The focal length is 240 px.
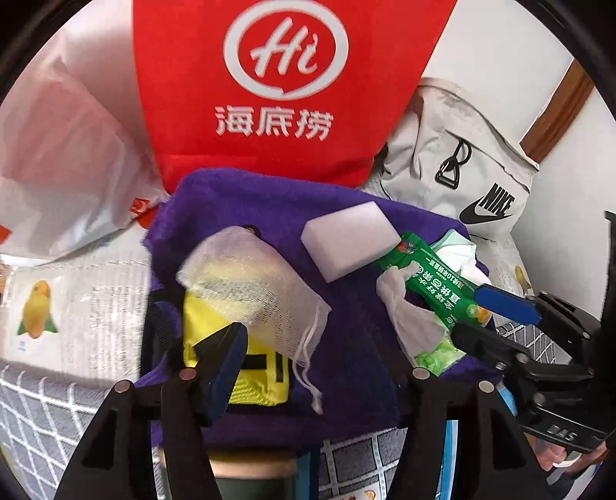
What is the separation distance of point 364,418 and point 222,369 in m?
0.135

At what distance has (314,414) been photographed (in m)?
0.151

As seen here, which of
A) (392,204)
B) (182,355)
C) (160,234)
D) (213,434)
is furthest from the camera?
(392,204)

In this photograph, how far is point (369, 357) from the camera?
0.099 m

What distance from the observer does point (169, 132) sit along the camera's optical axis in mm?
155

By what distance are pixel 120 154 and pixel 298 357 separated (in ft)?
0.753

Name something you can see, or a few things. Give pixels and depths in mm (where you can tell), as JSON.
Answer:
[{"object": "yellow bag", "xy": [254, 381], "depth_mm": 138}, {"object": "purple towel", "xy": [358, 346]}]

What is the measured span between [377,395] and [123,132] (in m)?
0.271

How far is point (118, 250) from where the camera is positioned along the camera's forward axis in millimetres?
178

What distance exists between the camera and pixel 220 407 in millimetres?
71

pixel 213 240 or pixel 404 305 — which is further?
pixel 404 305

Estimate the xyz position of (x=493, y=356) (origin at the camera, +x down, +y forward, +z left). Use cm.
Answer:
(4.7, 8.9, -10.0)

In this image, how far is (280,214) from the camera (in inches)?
8.85

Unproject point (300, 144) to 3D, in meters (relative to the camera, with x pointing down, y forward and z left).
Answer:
(-0.110, 0.192, 0.004)

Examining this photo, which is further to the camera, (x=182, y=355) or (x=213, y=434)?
(x=182, y=355)

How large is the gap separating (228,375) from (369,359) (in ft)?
0.201

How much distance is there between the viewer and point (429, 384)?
0.222ft

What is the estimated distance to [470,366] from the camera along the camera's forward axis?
0.196 m
